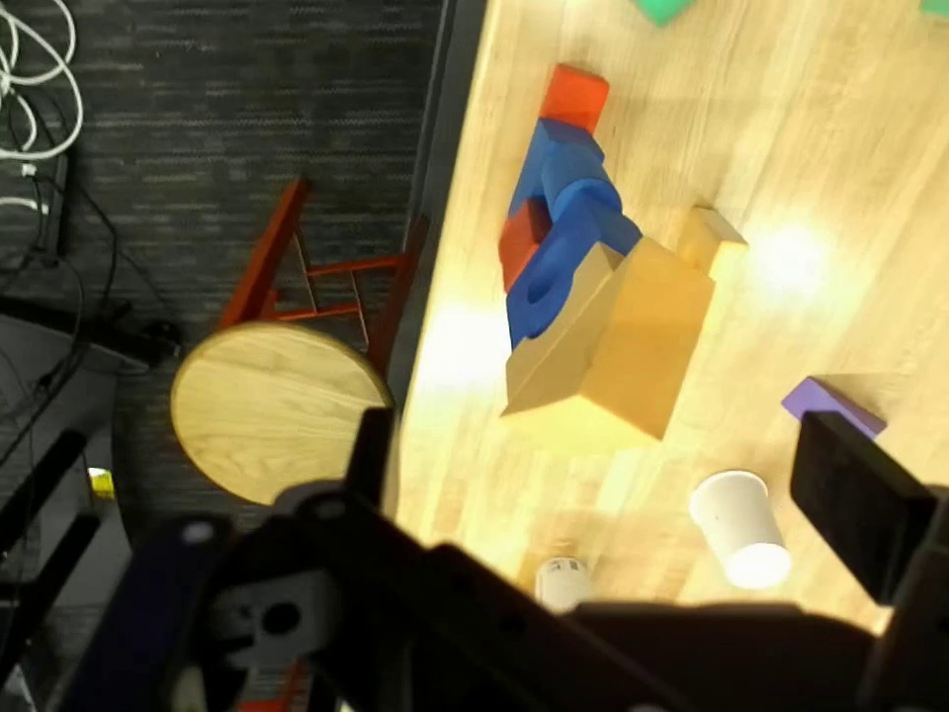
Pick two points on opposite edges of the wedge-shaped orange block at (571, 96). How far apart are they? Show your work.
Real span ≈ 4.1 cm
Opposite edges: (547, 89), (602, 107)
Span in pixels = √((602 − 547)² + (107 − 89)²) = 58 px
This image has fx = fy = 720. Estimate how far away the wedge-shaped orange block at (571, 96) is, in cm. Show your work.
Distance from the camera = focal length × real span ÷ span in pixels = 720 × 4.1 ÷ 58 = 50.9 cm
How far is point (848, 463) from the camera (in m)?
0.14
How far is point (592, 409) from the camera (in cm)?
26.2
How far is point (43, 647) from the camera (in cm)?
232.1
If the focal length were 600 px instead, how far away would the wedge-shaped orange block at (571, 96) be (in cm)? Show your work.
Distance from the camera = focal length × real span ÷ span in pixels = 600 × 4.1 ÷ 58 = 42.4 cm
